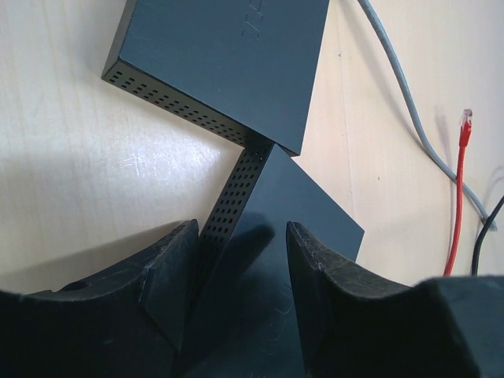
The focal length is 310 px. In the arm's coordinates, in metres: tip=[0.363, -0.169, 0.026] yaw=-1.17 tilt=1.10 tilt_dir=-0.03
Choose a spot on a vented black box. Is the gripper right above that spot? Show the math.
Vented black box: at (228, 64)
Spot straight below the gripper: (242, 226)
Gap right in the picture ≈ -0.015 m
Gap up in the picture ≈ 0.072 m
Picture right, in the arm's axes = (cos(yaw), sin(yaw)) = (cos(-1.17), sin(-1.17)) = (0.390, -0.921)
Picture up, in the arm's axes = (-sin(yaw), cos(yaw)) = (0.921, 0.390)
Move = gap right · picture right + gap up · picture up = -0.015 · (0.390, -0.921) + 0.072 · (0.921, 0.390) = (0.060, 0.042) m
New position = tip + move = (0.363, -0.169) + (0.060, 0.042) = (0.423, -0.127) m
Distance to move = √(0.060² + 0.042²) = 0.073 m
Lined up (within 0.02 m)? 0.073 ≥ 0.02, so no
